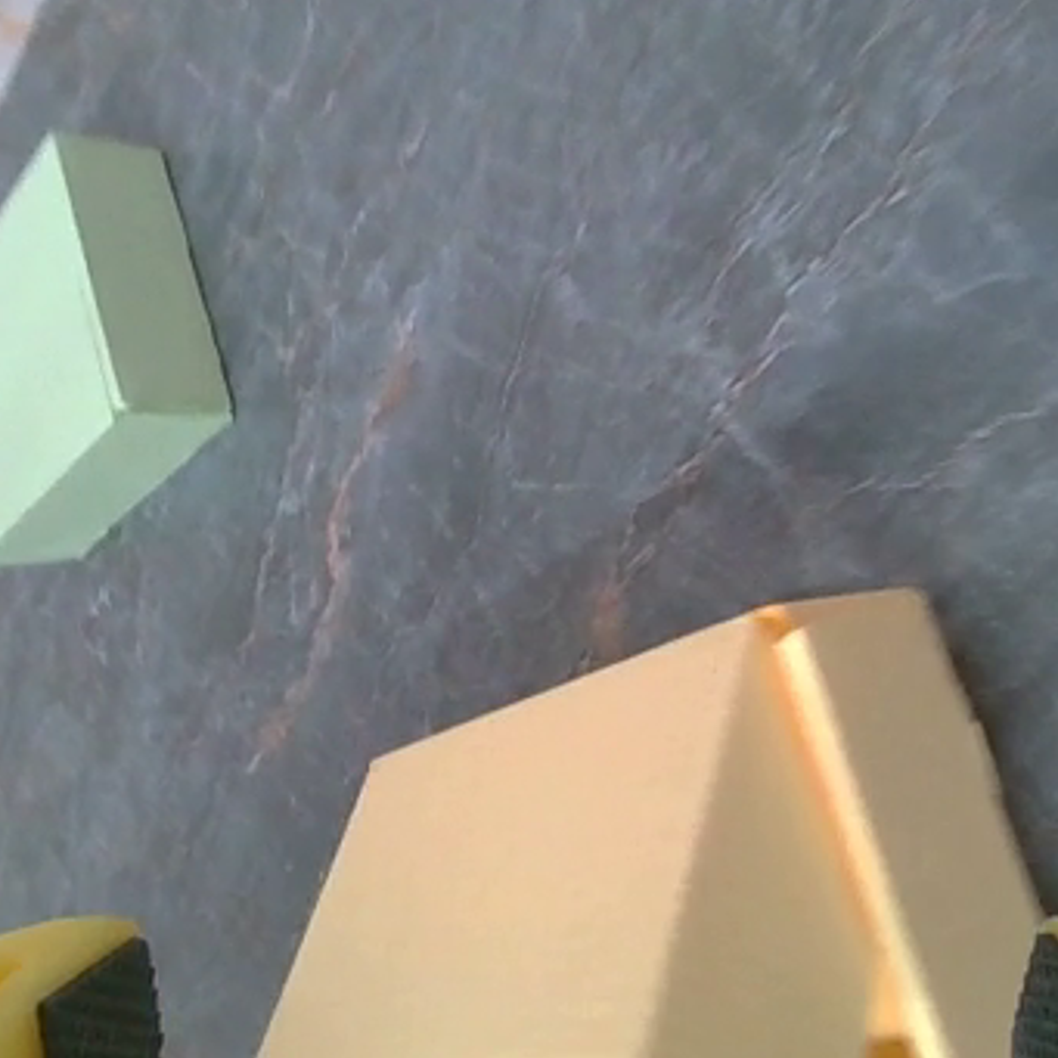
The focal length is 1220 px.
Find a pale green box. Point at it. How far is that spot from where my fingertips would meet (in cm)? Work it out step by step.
Where the fingertips would meet: pixel (585, 970), depth ≈ 9.3 cm
Pale green box: pixel (66, 352), depth ≈ 40.2 cm
Ahead = object depth - fingertip depth = 40.2 - 9.3 = 30.9 cm
Right of the fingertips ≈ -17.1 cm
Down from the fingertips ≈ -8.9 cm
Total distance = sqrt(ahead^2 + right^2 + down^2) = sqrt(30.9^2 + (-17.1)^2 + (-8.9)^2) = 36.4 cm
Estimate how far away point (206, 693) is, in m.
0.441
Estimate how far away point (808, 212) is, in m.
0.251
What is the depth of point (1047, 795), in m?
0.226
